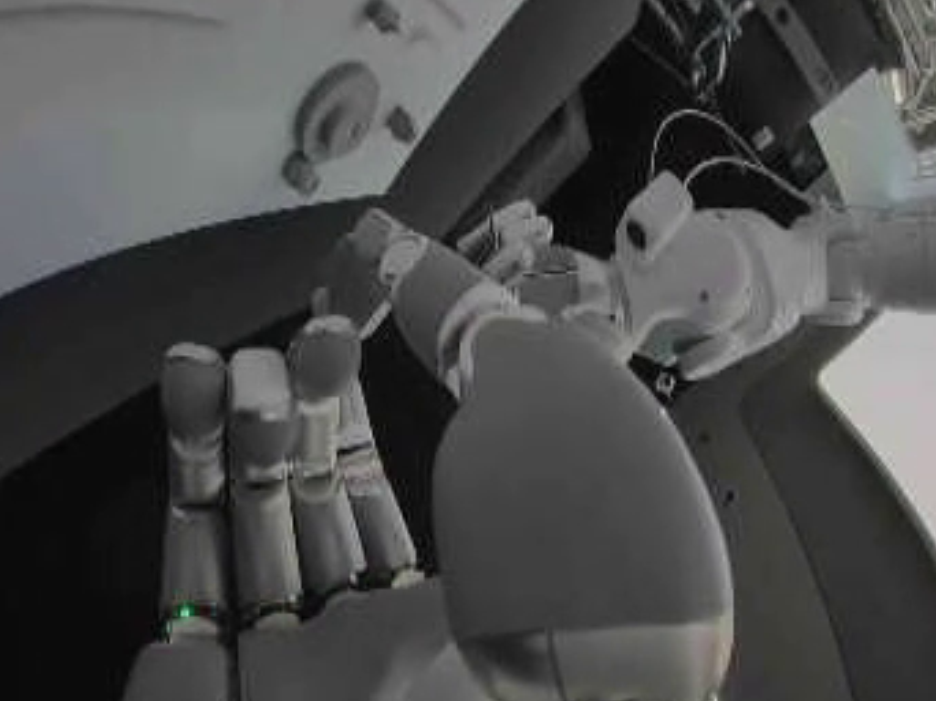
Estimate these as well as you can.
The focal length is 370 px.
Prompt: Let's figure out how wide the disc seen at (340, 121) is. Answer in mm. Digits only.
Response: 58

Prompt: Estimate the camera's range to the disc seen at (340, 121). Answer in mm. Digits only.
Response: 200

